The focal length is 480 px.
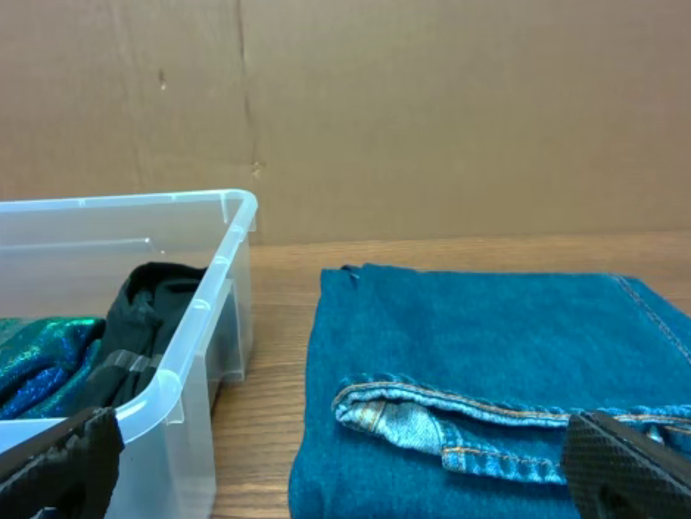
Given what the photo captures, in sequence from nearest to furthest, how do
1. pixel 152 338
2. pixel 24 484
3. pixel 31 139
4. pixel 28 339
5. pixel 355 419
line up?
pixel 24 484, pixel 355 419, pixel 152 338, pixel 28 339, pixel 31 139

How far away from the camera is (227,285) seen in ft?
0.937

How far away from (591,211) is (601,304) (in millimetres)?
272

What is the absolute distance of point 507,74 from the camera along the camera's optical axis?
22.26 inches

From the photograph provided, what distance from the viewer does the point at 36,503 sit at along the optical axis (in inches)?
2.77

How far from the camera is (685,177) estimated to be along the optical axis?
0.614 meters

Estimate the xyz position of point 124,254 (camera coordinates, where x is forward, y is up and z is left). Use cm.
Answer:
(42.4, 0.5, 19.7)

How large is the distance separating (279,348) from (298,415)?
8.7cm

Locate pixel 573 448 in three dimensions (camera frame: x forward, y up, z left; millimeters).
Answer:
(93, -37, -45)

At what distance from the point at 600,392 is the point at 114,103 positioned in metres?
0.584

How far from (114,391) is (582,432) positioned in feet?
0.825

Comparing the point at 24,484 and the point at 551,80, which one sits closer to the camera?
the point at 24,484

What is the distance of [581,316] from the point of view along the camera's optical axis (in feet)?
1.257

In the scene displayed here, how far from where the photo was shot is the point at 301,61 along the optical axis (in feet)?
1.829

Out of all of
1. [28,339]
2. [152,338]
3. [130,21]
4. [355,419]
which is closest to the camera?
[355,419]

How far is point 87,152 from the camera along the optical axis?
595 mm

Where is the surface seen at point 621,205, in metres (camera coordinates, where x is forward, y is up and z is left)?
(0.628, 0.071, -0.362)

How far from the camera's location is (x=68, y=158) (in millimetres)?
597

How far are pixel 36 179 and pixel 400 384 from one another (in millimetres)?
572

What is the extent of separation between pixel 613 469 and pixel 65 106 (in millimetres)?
663

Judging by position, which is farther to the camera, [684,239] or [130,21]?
[684,239]

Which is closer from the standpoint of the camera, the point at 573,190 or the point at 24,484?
the point at 24,484

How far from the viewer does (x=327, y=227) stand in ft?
2.093
